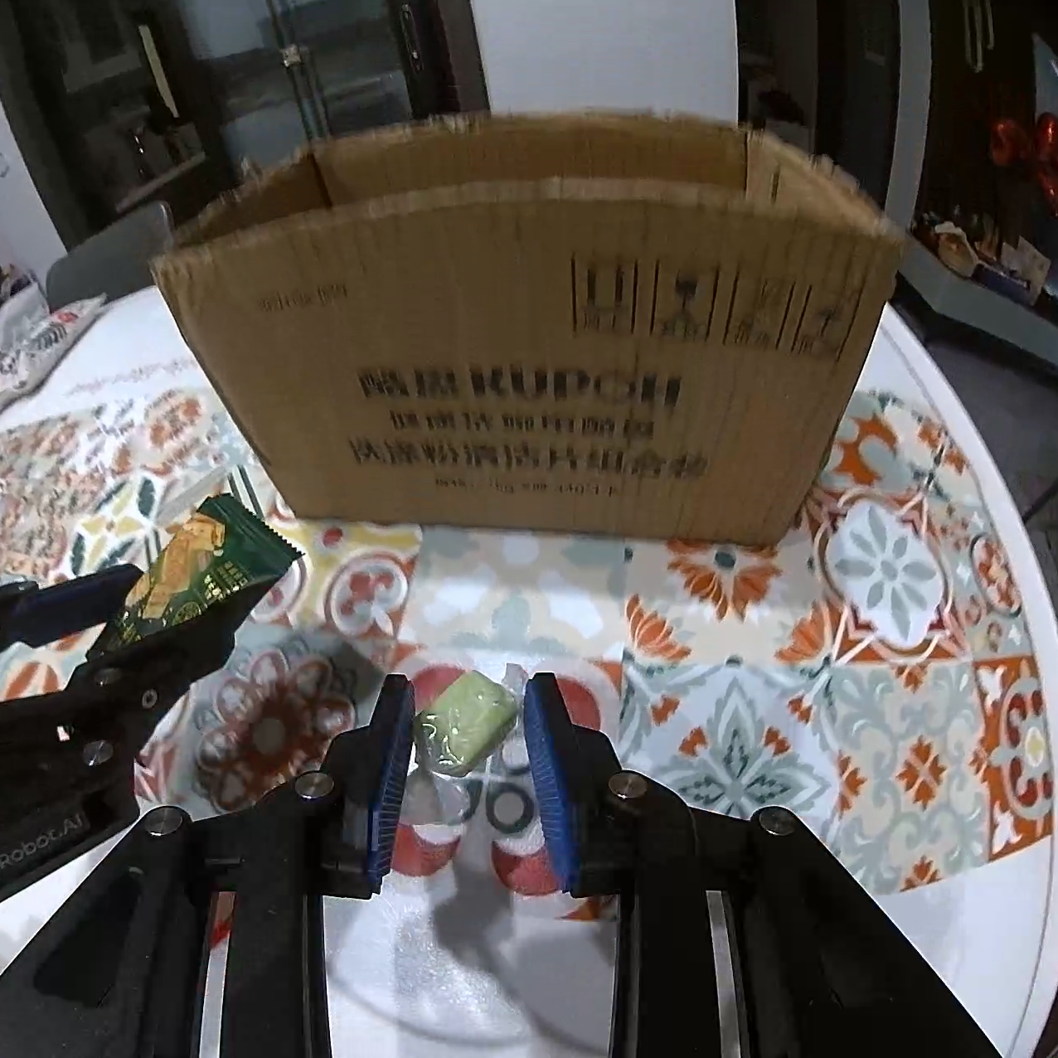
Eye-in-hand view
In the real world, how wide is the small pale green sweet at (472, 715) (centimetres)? ~1.8 cm
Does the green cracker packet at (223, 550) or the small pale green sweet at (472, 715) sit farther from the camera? the green cracker packet
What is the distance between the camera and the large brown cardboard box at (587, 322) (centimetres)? ~12.7 cm
